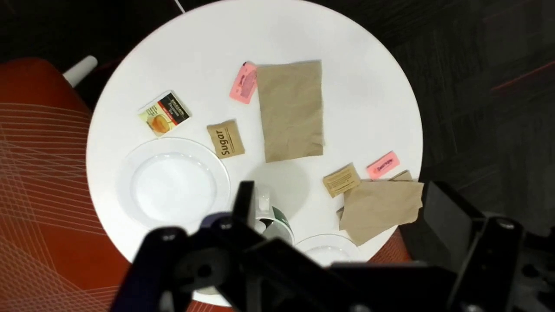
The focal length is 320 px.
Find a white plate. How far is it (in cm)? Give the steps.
Location: (174, 179)
Edge pixels: (118, 178), (230, 191)
Size in the image = sqrt((230 - 118)^2 + (191 - 178)^2) = 113 px
Real size ≈ 18.5 cm
Depth = focal length * real size / size in the image = 320 * 18.5 / 113 = 52.4 cm
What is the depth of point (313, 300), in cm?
7.3
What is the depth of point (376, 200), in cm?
62.4
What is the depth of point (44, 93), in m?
0.746
